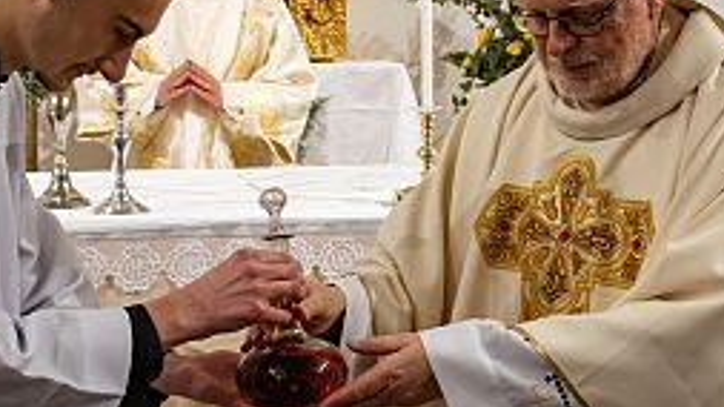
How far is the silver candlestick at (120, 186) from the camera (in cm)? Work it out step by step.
Endpoints: (123, 81), (104, 214)
True size ≈ 31.7 cm
Size in pixels = sqrt((123 - 104)^2 + (214 - 81)^2) = 134 px
Focal length ≈ 1680 px
Distance from the camera = focal length * true size / size in pixels = 1680 * 31.7 / 134 = 397.4 cm
